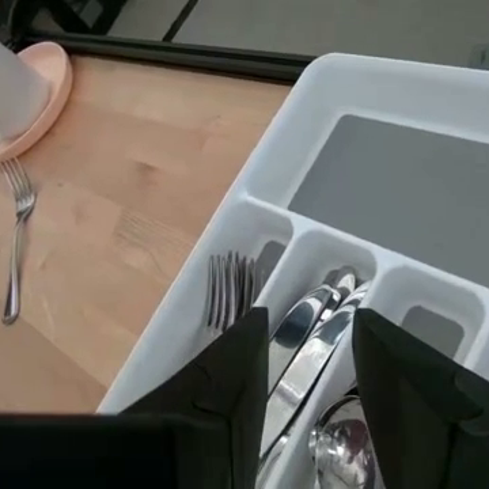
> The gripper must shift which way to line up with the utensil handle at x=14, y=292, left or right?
left
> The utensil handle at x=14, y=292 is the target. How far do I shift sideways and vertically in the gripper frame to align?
27.2 cm left / 14.5 cm down
